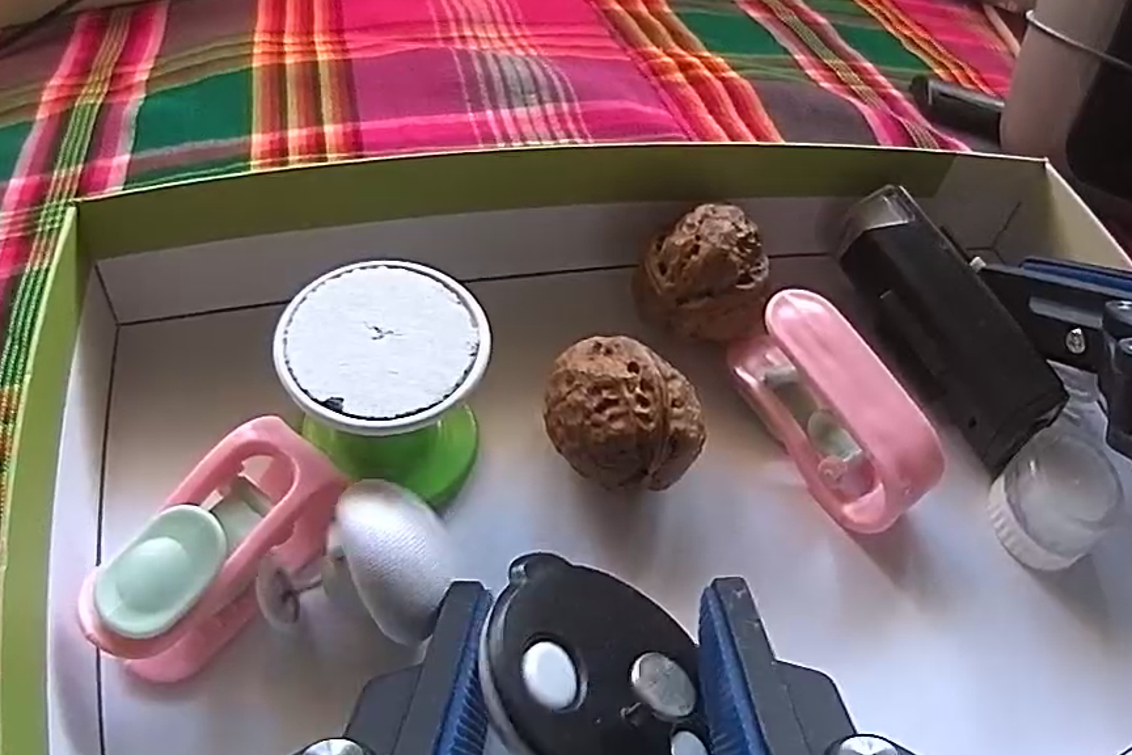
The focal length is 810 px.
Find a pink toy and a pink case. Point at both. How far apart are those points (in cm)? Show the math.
Pink toy: pixel (866, 450), depth ≈ 13.9 cm
Pink case: pixel (305, 486), depth ≈ 11.7 cm
Offset in the image plane ≈ 9.3 cm
Depth offset = 13.9 - 11.7 = 2.2 cm
Distance = sqrt(offset in the image plane^2 + depth offset^2) = sqrt(9.3^2 + 2.2^2) = 9.6 cm
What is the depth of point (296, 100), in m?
0.21
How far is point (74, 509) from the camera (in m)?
0.11
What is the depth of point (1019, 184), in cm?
19.9
